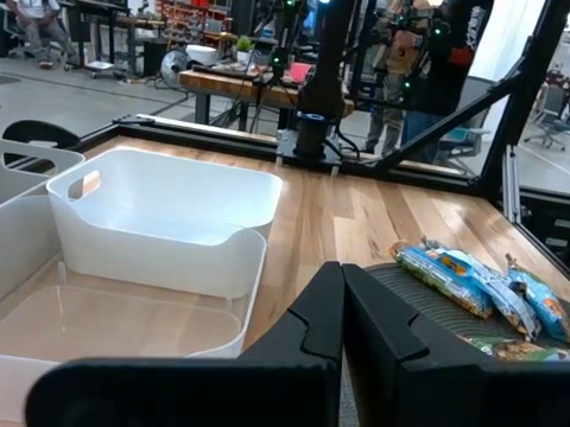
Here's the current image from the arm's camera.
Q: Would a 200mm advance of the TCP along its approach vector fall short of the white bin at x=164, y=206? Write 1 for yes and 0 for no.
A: 1
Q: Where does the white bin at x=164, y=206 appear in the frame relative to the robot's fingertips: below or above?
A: Above.
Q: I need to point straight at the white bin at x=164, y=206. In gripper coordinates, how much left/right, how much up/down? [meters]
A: 0.186m to the left and 0.088m down.
